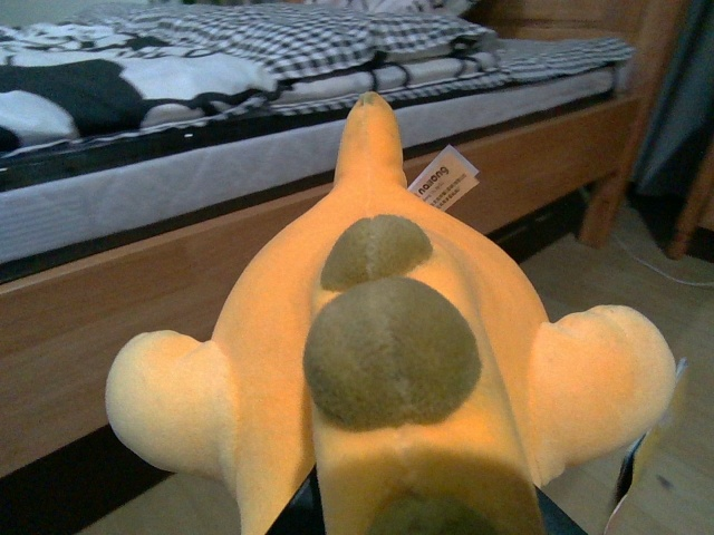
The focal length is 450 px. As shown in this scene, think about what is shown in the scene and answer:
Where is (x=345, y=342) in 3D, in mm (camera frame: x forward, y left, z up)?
(62, 2, -10)

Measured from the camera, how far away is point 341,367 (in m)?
0.061

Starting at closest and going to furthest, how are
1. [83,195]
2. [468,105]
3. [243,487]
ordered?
[243,487]
[83,195]
[468,105]

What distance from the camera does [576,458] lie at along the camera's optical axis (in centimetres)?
12.1

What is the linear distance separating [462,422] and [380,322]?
0.059 ft

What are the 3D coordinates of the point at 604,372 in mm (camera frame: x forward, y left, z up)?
(121, -68, -28)

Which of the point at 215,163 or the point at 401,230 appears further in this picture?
the point at 215,163

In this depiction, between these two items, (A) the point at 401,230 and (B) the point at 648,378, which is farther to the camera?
(B) the point at 648,378

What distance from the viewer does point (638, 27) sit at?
1.082 meters

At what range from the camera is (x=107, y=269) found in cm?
40.2

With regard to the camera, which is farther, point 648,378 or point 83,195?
point 83,195

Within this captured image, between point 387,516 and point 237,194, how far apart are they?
0.453m

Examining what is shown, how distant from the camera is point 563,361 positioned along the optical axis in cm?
12.4

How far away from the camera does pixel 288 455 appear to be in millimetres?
107

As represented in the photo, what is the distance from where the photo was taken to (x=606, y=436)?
0.393 feet

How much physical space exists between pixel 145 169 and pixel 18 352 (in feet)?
0.636

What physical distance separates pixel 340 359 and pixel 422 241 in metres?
0.029

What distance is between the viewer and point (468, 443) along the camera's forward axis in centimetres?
6.1

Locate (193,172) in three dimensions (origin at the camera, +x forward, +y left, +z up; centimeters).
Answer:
(44.1, 16.3, 9.9)

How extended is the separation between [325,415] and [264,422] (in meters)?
0.055

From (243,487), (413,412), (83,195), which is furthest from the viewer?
(83,195)

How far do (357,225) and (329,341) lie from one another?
25mm

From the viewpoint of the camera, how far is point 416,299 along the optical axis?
6.5cm
